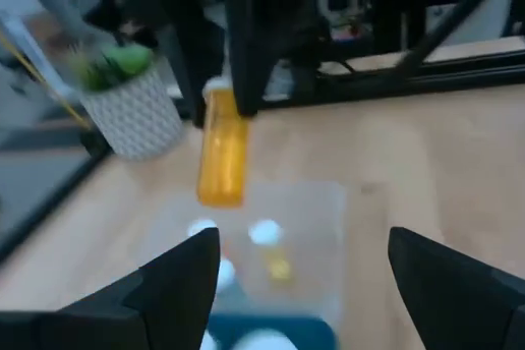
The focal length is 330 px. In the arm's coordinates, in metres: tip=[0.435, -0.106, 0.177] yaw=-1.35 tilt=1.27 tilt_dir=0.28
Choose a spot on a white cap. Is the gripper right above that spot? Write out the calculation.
White cap: at (266, 349)
Spot straight below the gripper: below the image
Gap right in the image: about -0.039 m
Gap up in the image: about 0.022 m
Image right, in the arm's axes = (cos(yaw), sin(yaw)) = (cos(-1.35), sin(-1.35)) = (0.219, -0.976)
Image up, in the arm's axes = (-sin(yaw), cos(yaw)) = (0.976, 0.219)
Move = gap right * image right + gap up * image up = -0.039 * (0.219, -0.976) + 0.022 * (0.976, 0.219) = (0.013, 0.043) m
New position = tip + move = (0.435, -0.106) + (0.013, 0.043) = (0.448, -0.063) m
Distance to move = sqrt(0.013^2 + 0.043^2) = 0.045 m
Lined up (within 0.02 m)? 0.045 >= 0.02, so no
